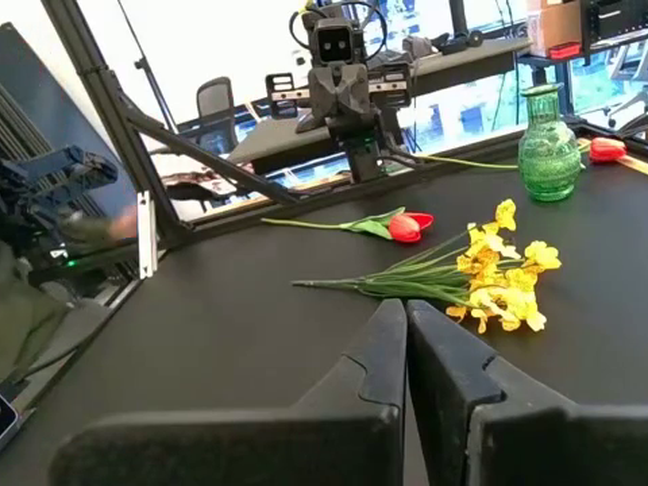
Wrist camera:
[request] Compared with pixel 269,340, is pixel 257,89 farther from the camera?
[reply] Yes.
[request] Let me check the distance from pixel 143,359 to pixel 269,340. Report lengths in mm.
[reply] 146
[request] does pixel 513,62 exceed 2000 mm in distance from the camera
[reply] No.
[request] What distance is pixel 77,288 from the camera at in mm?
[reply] 803
